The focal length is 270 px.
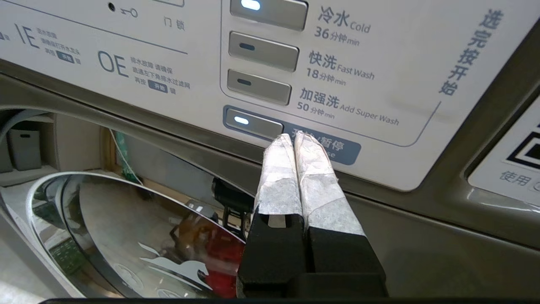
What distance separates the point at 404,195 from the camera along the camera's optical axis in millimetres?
138

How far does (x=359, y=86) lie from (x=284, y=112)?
37mm

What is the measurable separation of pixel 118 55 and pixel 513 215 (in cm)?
20.6

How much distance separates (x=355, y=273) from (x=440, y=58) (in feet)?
0.261

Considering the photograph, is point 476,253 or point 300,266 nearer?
point 300,266

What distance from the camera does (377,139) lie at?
0.404 ft

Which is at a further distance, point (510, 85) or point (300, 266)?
point (510, 85)

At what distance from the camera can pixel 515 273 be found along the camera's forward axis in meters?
0.142

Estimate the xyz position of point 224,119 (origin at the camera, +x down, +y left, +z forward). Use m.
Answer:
(-0.017, 0.025, 0.146)

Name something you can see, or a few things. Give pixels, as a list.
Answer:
- clothes (219, 279)

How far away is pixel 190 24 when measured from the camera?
116mm

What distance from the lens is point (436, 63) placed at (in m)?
0.097

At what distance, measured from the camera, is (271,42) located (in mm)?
110

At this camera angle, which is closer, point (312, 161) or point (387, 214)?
point (312, 161)

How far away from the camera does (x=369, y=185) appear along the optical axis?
0.142 m

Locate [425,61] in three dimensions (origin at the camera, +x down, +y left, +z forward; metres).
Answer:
(-0.032, -0.055, 0.097)

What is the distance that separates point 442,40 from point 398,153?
50 millimetres

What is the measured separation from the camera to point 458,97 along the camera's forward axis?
0.104 meters
